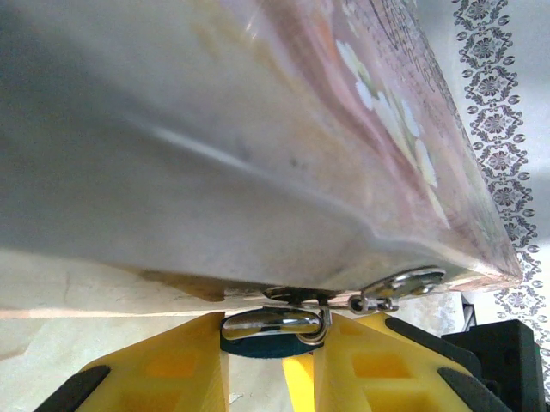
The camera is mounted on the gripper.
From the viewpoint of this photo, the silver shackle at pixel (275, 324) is seven centimetres away.
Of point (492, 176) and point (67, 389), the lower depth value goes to point (67, 389).
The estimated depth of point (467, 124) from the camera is fifty-six centimetres.
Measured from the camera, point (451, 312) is fifty-one centimetres away.
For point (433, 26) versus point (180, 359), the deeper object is point (433, 26).
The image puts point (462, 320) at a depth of fifty-five centimetres.
